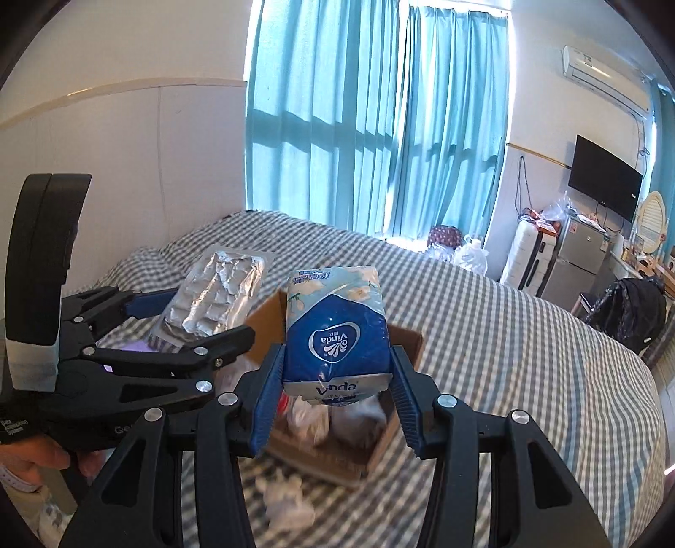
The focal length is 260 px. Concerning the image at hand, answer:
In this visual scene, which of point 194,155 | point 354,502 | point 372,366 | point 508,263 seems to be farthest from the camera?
point 508,263

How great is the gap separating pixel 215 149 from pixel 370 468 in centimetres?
89.5

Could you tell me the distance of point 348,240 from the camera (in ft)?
2.27

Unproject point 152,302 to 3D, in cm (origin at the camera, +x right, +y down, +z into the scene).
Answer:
(-13.7, 1.4, 15.8)

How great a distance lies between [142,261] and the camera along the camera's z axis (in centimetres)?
50.8

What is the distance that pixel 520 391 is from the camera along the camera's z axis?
12.28 inches

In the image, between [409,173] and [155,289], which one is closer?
[155,289]

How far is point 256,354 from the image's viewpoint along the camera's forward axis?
1.168 ft

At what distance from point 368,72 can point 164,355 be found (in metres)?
1.79

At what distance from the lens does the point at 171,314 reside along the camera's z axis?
0.16m

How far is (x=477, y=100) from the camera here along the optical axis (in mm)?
1509

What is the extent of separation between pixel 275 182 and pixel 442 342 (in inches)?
39.15

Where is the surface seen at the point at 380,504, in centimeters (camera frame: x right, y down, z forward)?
(4.9, 25.2, 21.4)

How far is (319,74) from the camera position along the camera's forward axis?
980 mm

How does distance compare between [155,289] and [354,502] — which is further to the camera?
[155,289]

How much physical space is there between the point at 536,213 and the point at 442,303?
1.64 metres

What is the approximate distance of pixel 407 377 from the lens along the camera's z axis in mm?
90

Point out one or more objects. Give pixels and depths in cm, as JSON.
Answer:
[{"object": "crumpled white tissue", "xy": [287, 497], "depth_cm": 19.0}]
